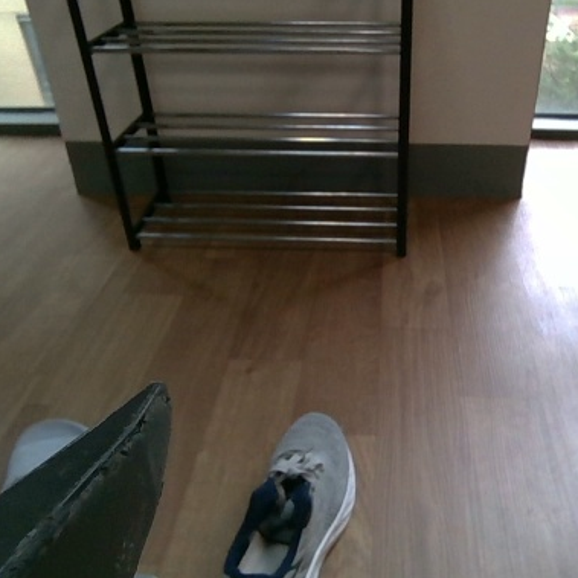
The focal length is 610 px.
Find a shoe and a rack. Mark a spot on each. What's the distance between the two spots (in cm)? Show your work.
Shoe: pixel (301, 510), depth ≈ 55.7 cm
Rack: pixel (351, 217), depth ≈ 118.5 cm
Gap in the image plane ≈ 32.4 cm
Depth gap = 118.5 - 55.7 = 62.8 cm
Distance = sqrt(gap in the image plane^2 + depth gap^2) = sqrt(32.4^2 + 62.8^2) = 70.7 cm
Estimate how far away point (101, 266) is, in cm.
104.1
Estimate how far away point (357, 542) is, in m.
0.619
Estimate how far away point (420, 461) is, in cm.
70.1
